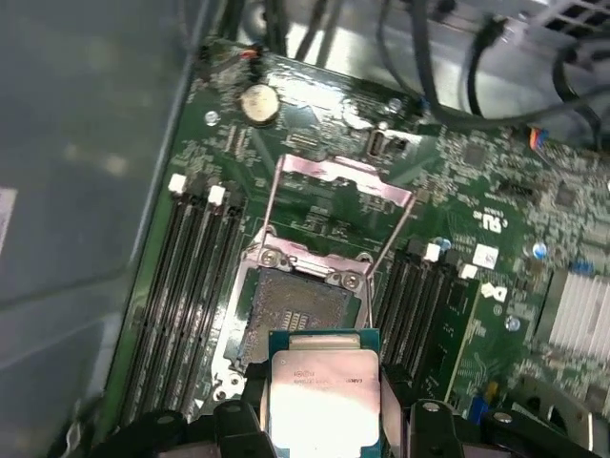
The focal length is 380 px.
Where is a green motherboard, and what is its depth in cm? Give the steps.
Pixel: (507, 215)
Opposite edges: (147, 234), (540, 339)
Apparent size = √((540 − 147)² + (339 − 234)²) = 407 px
True size ≈ 23.3 cm
Distance = focal length × true size / apparent size = 380 × 23.3 / 407 = 21.8 cm
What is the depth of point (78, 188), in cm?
13.7
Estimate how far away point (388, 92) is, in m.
0.214
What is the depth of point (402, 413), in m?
0.107
